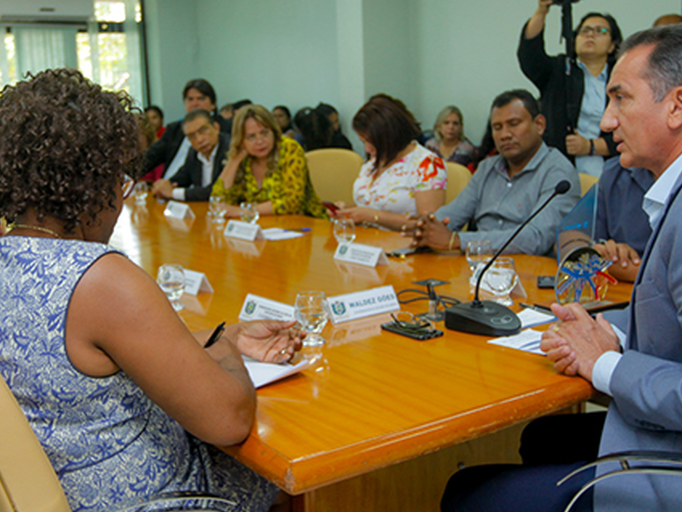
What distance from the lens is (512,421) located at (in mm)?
1375

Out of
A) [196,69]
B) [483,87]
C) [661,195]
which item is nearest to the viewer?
[661,195]

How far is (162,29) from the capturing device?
1018 cm

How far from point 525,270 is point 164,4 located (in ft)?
29.6

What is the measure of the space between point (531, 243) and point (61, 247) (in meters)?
1.91

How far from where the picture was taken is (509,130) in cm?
285

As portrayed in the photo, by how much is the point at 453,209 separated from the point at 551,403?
1805 millimetres

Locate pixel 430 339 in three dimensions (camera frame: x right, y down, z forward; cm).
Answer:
(20, 18, 175)

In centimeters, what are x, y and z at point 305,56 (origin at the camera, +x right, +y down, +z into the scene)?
(-41, -226, 866)

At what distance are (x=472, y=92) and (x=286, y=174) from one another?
334 cm

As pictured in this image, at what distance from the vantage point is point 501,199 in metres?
2.98

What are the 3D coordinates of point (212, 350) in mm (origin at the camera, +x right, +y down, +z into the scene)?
(-242, 177, 1437)

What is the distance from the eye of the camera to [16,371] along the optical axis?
3.74 ft

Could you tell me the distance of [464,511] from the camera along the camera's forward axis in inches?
60.7

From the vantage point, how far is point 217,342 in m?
1.48

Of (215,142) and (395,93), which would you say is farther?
(395,93)

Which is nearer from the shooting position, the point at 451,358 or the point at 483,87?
the point at 451,358

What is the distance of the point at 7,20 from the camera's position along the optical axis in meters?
9.60

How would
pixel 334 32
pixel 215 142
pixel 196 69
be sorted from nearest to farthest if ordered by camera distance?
pixel 215 142, pixel 334 32, pixel 196 69

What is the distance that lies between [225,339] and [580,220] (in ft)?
4.98

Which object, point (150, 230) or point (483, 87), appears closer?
point (150, 230)

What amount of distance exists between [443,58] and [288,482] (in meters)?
6.40

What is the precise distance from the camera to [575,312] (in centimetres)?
154
